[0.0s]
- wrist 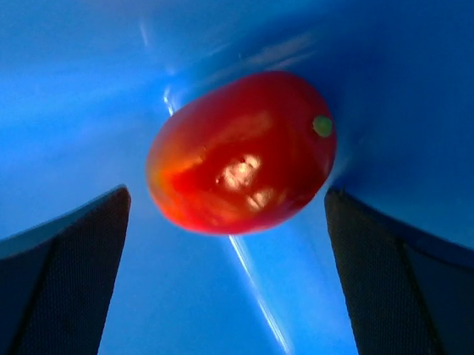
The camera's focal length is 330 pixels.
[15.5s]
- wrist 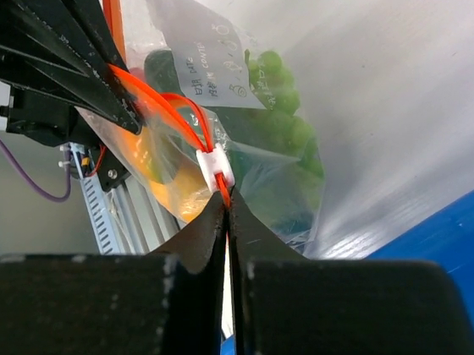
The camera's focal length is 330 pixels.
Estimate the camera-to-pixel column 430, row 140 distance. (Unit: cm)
around 29.6 cm

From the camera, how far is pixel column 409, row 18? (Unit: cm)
around 31.8 cm

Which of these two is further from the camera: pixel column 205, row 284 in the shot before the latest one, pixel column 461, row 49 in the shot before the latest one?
pixel column 205, row 284 in the shot before the latest one

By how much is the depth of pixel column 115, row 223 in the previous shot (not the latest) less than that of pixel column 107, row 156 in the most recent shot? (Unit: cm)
36.8 cm

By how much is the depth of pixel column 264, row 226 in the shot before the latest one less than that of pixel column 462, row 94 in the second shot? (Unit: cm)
15.7 cm

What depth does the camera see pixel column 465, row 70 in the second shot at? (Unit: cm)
around 29.0 cm

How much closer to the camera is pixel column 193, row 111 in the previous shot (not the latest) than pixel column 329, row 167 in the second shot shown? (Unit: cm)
20.7 cm

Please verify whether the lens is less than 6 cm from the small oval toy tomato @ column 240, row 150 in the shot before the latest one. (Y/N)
N

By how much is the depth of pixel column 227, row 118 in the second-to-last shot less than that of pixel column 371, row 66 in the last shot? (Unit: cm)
21.1 cm

